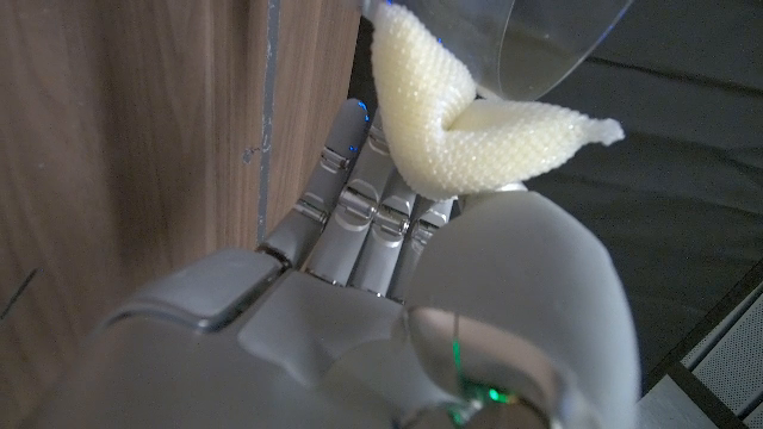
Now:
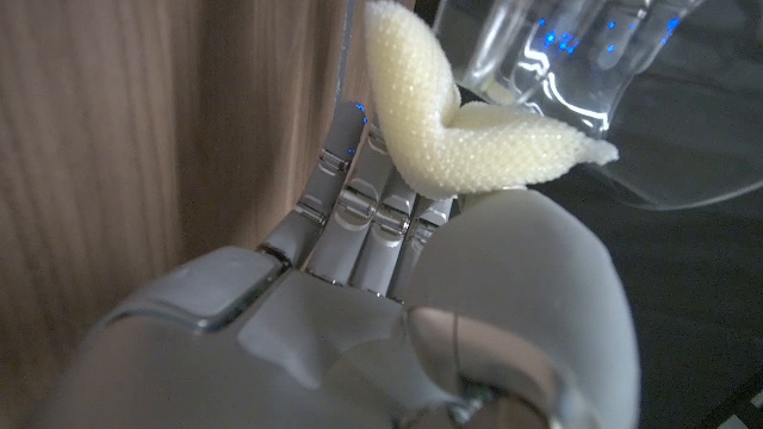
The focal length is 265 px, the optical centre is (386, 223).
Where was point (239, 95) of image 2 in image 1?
[109, 40]
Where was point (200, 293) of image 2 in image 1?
on the gripper
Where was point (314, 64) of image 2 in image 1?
[229, 19]
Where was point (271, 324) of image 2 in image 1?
on the gripper
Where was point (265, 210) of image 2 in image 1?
[174, 186]
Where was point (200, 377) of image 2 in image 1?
on the gripper
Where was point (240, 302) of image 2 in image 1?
on the gripper
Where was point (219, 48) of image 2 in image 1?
out of view
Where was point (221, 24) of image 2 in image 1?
out of view
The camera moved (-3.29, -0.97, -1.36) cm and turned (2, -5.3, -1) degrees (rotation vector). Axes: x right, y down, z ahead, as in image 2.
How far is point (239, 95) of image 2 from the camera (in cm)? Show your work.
Match in image 1: (109, 40)
Lens distortion: small, but non-square pixels can throw off triangulation
Depth by eye ≈ 15.6 cm
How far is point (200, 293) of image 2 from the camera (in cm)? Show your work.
Match in image 1: it moves with the camera, so can't triangulate
Depth by eye ≈ 5.9 cm
